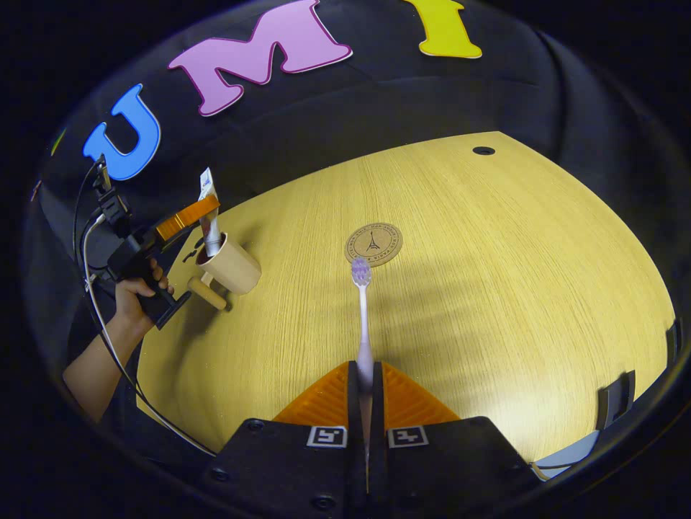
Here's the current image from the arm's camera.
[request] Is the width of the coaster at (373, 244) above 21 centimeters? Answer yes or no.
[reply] No
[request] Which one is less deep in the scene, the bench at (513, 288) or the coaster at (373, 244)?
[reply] The bench
